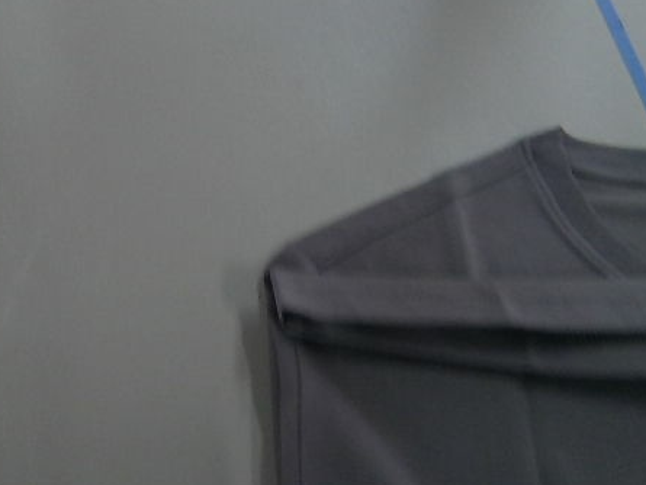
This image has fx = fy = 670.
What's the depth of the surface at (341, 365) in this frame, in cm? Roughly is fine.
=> 27 cm.
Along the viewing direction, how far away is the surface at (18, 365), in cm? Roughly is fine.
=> 25 cm.
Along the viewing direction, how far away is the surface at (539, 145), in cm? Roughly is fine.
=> 34 cm.
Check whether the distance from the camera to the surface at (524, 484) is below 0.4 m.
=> Yes.
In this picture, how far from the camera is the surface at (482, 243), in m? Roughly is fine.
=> 0.31 m.
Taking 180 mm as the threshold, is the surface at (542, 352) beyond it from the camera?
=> Yes.
